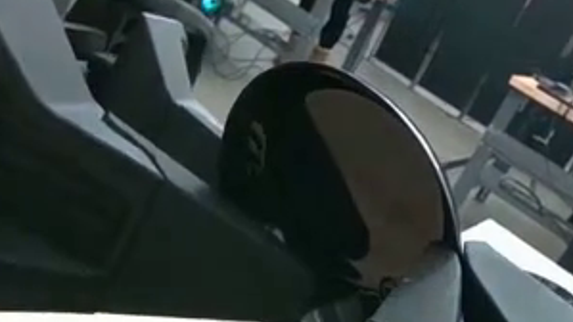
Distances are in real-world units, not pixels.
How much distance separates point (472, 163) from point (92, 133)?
332.2cm

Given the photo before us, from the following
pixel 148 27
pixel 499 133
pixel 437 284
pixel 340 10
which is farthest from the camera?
pixel 340 10

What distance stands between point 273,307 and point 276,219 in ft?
0.07

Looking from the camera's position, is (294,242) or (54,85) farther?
(294,242)

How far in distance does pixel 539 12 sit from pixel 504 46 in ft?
1.14

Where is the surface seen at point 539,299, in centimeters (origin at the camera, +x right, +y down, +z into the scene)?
(3.2, 1.8, 7.6)

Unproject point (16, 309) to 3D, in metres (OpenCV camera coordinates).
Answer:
(-0.047, 0.026, 0.122)

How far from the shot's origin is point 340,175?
0.13 meters

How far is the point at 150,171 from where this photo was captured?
116mm

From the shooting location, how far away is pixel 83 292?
122mm

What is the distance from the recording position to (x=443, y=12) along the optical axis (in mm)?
4610

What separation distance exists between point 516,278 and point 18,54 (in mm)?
84

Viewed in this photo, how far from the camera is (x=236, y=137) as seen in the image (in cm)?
14.2

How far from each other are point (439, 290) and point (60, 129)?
6.9 centimetres

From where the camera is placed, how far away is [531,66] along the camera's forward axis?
4314 mm

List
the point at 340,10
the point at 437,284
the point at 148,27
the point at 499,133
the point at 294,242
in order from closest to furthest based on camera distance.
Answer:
the point at 437,284 < the point at 294,242 < the point at 148,27 < the point at 499,133 < the point at 340,10

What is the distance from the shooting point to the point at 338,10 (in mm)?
3572

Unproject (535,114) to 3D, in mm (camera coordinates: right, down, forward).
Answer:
(1288, -247, 3075)

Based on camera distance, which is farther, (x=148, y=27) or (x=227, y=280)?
(x=148, y=27)

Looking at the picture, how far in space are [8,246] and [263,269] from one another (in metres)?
0.04

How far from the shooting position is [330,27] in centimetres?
360.5

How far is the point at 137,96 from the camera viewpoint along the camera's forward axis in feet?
0.53

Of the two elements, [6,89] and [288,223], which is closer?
[6,89]
